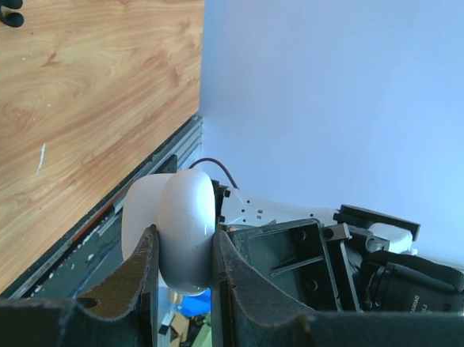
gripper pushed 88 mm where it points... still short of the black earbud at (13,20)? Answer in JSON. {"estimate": true}
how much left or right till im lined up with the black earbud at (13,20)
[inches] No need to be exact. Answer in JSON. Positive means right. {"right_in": -6}
